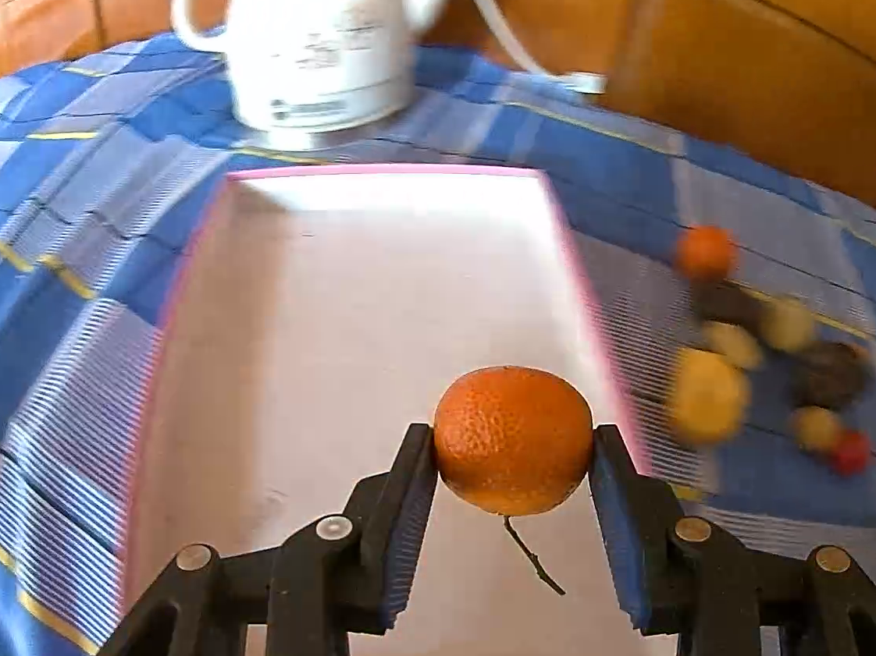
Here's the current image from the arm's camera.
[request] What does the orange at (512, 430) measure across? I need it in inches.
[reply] 1.4 in
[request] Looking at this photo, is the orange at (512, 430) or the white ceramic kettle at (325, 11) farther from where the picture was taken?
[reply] the white ceramic kettle
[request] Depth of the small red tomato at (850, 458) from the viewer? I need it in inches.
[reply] 8.1 in
